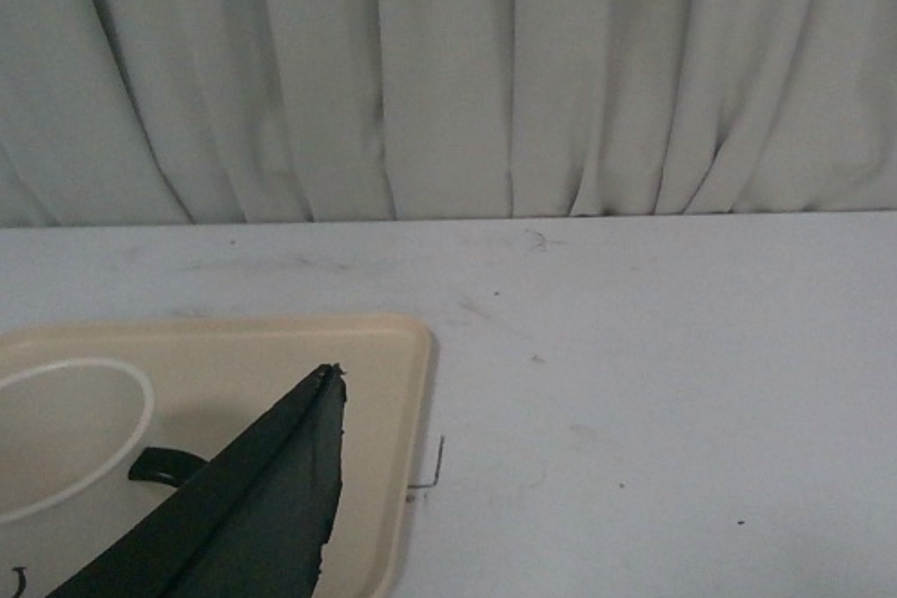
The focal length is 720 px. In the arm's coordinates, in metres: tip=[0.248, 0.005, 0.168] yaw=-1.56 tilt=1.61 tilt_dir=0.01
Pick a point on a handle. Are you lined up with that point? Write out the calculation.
Handle: at (173, 468)
Going straight down, the gripper lands: below the picture
Error right in the picture ≈ -0.171 m
Error up in the picture ≈ 0.141 m
Picture right, in the arm's axes = (cos(yaw), sin(yaw)) = (cos(-1.56), sin(-1.56)) = (0.011, -1.000)
Picture up, in the arm's axes = (-sin(yaw), cos(yaw)) = (1.000, 0.011)
Move = error right × picture right + error up × picture up = -0.171 × (0.011, -1.000) + 0.141 × (1.000, 0.011) = (0.139, 0.173) m
Goal = tip + move = (0.248, 0.005) + (0.139, 0.173) = (0.387, 0.178) m
Distance to move = √(0.139² + 0.173²) = 0.222 m
Lined up (within 0.02 m)? 0.222 ≥ 0.02, so no
